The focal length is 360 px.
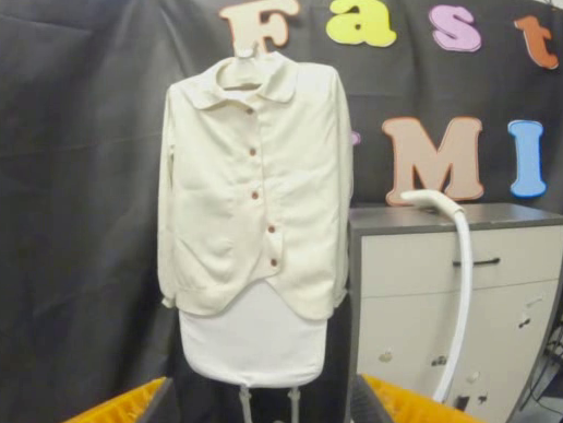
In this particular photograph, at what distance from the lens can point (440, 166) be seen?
3.465 ft

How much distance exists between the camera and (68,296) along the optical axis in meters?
0.696

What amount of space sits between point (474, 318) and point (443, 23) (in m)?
1.078

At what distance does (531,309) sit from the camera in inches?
26.40

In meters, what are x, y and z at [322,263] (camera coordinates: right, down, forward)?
(0.083, 0.120, 0.710)

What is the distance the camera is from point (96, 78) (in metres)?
0.796

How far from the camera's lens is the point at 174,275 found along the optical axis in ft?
2.529

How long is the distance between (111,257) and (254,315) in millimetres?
398

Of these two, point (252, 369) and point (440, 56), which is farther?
point (440, 56)

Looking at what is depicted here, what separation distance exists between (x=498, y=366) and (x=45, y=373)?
1084mm

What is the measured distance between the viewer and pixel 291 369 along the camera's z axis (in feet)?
2.280

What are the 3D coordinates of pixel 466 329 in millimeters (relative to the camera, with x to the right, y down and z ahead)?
(419, 294, 686)

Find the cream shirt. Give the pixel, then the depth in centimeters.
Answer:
[254, 190], 74.0 centimeters

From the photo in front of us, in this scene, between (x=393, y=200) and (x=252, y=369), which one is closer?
(x=252, y=369)

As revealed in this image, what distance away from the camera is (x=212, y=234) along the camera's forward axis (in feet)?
2.457

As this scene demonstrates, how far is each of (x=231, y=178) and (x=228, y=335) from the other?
385 millimetres

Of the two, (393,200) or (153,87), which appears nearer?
(153,87)

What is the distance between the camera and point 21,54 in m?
0.565
